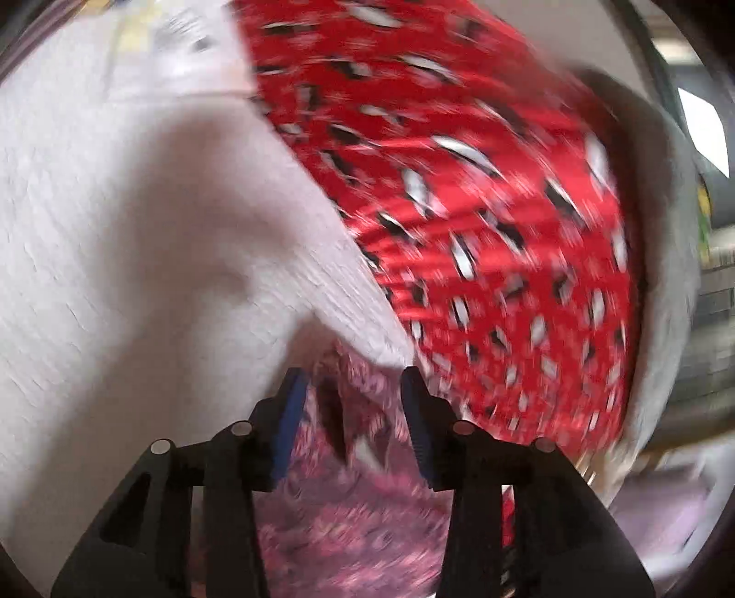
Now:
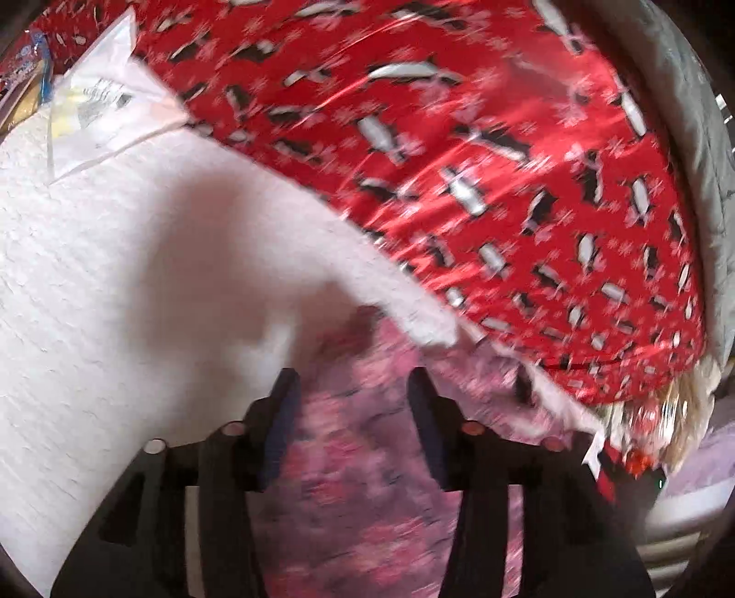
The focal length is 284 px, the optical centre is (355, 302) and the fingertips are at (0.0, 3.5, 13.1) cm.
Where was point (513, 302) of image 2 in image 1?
[465, 351]
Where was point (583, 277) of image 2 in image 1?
[529, 350]
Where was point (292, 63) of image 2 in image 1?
[378, 98]
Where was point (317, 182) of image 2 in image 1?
[343, 199]
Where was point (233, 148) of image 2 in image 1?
[281, 136]
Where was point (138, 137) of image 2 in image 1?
[203, 90]
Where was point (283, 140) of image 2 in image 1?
[332, 152]
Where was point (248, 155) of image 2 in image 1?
[292, 149]
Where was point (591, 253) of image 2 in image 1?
[542, 335]
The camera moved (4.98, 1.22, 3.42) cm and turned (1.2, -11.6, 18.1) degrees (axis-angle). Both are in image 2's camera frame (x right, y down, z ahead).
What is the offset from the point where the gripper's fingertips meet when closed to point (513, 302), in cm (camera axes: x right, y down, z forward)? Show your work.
Same point in image 1: (465, 351)
Lens distortion: too large to triangulate
Estimated depth ≈ 28.9 cm
Right of the camera ≈ 18.1 cm
Down from the camera ≈ 0.0 cm
Offset = (right, down, depth) − fingertips = (18.1, 0.0, 28.9) − (0.0, 3.5, 13.1) = (18.1, -3.5, 15.8) cm
Between the fingers? no
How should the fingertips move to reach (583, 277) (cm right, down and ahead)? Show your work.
Same point in image 1: (529, 350)
Lens distortion: too large to triangulate
Estimated depth ≈ 22.6 cm
Right of the camera ≈ 24.1 cm
Down from the camera ≈ -2.6 cm
Offset = (right, down, depth) − fingertips = (24.1, -2.6, 22.6) − (0.0, 3.5, 13.1) = (24.1, -6.1, 9.5) cm
Between the fingers? no
